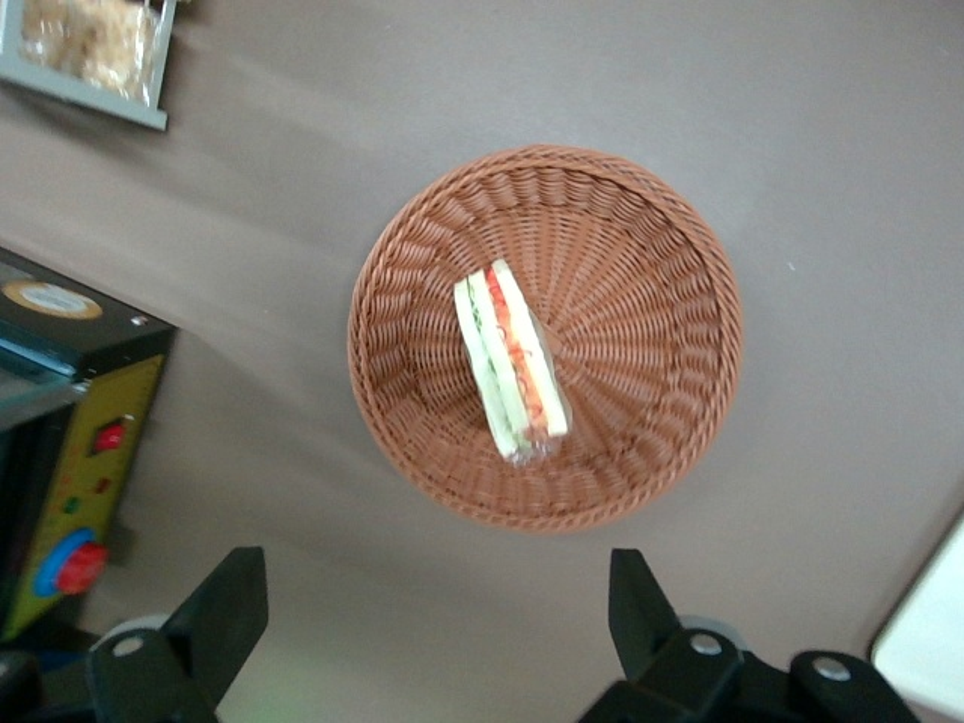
> Which side of the basket at (663, 271) do I nudge, right or left, so it ends up closer to the middle of the image?
right
> Sharing only one half of the picture, right or left, which half would mostly leave out the tray at (930, 640)?
left
